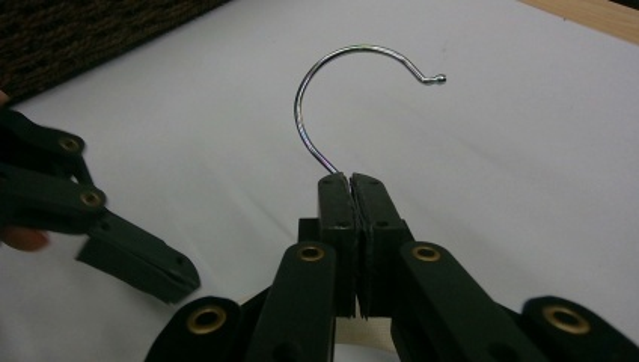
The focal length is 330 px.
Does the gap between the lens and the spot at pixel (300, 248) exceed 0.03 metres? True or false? True.
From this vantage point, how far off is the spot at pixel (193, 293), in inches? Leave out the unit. 6.0
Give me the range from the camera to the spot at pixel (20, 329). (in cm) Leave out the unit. 14.7
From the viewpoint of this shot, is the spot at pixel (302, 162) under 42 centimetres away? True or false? True.
